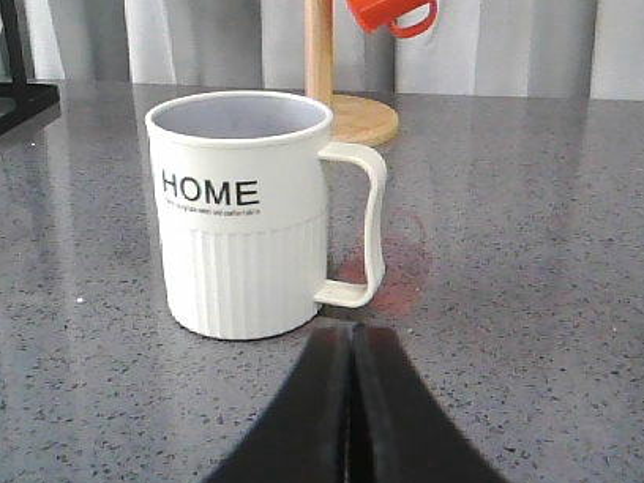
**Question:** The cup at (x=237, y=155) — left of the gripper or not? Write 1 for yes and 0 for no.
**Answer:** 1

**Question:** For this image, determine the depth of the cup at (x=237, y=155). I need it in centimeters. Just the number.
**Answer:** 31.1

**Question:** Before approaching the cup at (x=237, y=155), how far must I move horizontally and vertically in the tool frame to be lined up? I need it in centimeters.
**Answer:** left: 4.8 / down: 2.3

